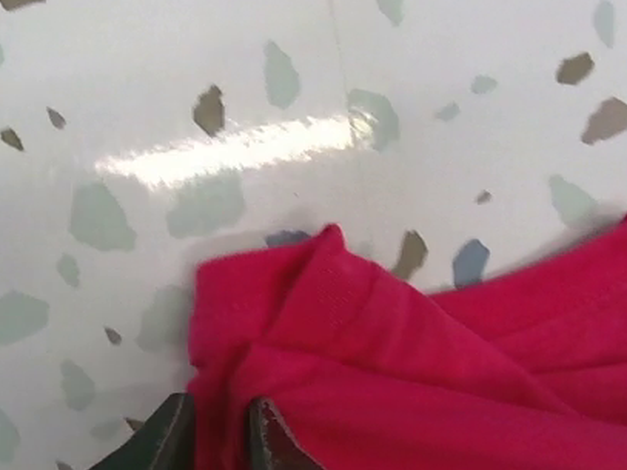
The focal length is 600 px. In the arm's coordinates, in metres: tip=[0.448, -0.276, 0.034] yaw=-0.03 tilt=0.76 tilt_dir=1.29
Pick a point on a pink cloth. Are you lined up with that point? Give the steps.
Pink cloth: at (556, 395)
Where the gripper would land if lowered vertically: (215, 400)
Gap right in the picture ≈ 0.104 m
Gap up in the picture ≈ -0.004 m
Picture right, in the arm's axes = (cos(yaw), sin(yaw)) = (cos(-0.03), sin(-0.03)) = (1.000, -0.030)
Picture up, in the arm's axes = (-sin(yaw), cos(yaw)) = (0.030, 1.000)
Move = gap right × picture right + gap up × picture up = 0.104 × (1.000, -0.030) + (-0.004) × (0.030, 1.000) = (0.104, -0.007) m
New position = tip + move = (0.448, -0.276) + (0.104, -0.007) = (0.552, -0.283) m
Length of the move = √(0.104² + (-0.007)²) = 0.104 m
Lined up (within 0.02 m)? 0.104 ≥ 0.02, so no
